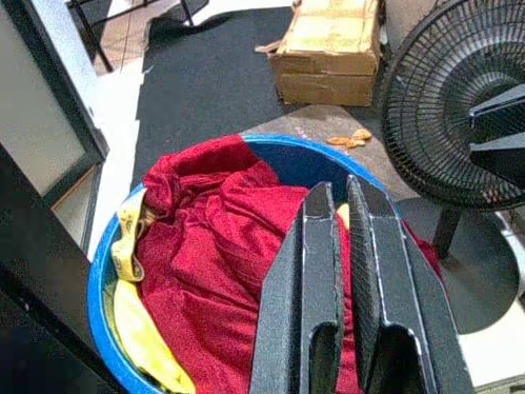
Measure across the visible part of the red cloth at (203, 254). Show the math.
Physical size ≈ 23.8 cm
Edges: (174, 354), (239, 137)
Apparent size = √((239 - 174)² + (354 - 137)²) = 227 px
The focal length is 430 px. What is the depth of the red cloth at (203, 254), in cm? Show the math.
Distance from the camera = focal length · physical size / apparent size = 430 · 23.8 / 227 = 45.1 cm
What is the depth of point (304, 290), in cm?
7.4
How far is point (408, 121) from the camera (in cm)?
60.5
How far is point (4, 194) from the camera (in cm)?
37.0
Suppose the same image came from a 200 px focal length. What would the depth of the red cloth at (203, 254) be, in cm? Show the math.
Distance from the camera = focal length · physical size / apparent size = 200 · 23.8 / 227 = 21.0 cm
